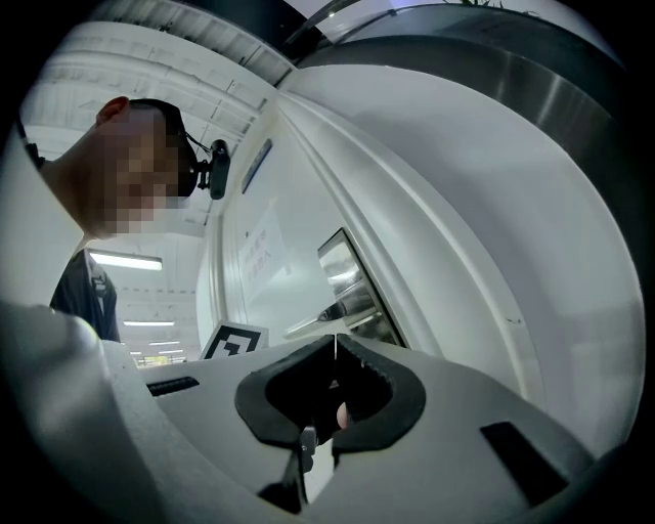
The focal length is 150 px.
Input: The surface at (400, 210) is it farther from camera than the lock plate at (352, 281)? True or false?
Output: False
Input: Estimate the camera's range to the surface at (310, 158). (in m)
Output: It's 0.302 meters away.
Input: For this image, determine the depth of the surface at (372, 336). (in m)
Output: Roughly 0.200 meters.
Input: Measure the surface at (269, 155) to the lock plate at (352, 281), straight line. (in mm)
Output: I get 624 millimeters.
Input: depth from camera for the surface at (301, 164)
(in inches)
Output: I'd estimate 14.8 inches.
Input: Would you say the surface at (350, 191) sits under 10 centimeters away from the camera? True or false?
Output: False
